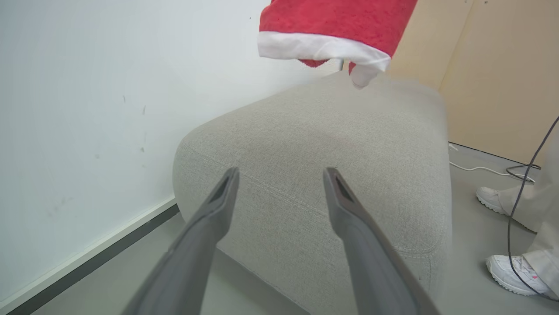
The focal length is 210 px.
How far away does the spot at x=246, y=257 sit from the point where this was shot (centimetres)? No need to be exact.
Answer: 42 centimetres
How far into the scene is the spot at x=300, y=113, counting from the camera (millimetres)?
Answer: 529 millimetres
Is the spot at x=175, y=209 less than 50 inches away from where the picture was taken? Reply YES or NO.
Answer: YES
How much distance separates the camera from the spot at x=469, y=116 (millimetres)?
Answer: 1181 millimetres
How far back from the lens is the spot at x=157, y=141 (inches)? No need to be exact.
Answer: 21 inches
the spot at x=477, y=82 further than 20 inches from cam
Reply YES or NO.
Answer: YES
